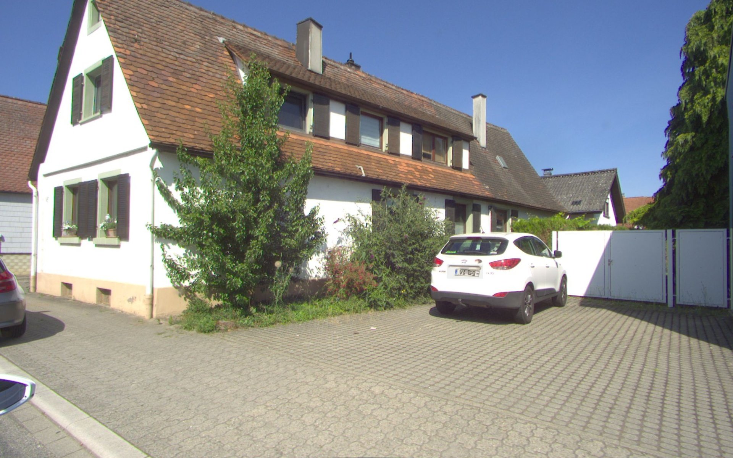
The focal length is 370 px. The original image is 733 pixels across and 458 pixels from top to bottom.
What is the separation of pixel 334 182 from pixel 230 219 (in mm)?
3612

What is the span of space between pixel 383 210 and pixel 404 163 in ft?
9.62

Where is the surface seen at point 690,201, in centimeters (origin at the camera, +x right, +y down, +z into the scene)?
(1045, -107, 1210)

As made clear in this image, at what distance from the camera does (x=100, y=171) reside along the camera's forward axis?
864 cm

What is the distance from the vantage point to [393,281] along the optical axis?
8825mm

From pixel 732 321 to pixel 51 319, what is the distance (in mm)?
12919

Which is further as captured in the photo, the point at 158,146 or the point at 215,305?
the point at 215,305

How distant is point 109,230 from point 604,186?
81.3 feet

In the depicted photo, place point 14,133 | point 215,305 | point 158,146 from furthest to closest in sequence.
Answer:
point 14,133
point 215,305
point 158,146

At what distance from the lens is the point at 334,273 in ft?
26.2

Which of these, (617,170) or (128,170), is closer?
(128,170)

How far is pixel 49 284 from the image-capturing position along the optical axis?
1002 cm

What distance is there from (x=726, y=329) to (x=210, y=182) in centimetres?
934

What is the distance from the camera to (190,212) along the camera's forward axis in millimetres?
7119

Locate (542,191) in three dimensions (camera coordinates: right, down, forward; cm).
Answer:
(873, -212, 1867)

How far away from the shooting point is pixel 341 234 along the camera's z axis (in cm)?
974

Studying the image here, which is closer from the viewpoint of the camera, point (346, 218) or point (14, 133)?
point (346, 218)

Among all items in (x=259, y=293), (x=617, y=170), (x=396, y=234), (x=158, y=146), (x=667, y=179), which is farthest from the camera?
(x=617, y=170)

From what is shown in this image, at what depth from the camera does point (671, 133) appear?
1347 cm

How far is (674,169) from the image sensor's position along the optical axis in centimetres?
1275

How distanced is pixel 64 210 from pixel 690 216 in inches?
715

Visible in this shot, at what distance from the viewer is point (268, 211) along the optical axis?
23.1ft

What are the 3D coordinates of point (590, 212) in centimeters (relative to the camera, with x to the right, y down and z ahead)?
(1250, -128, 2094)
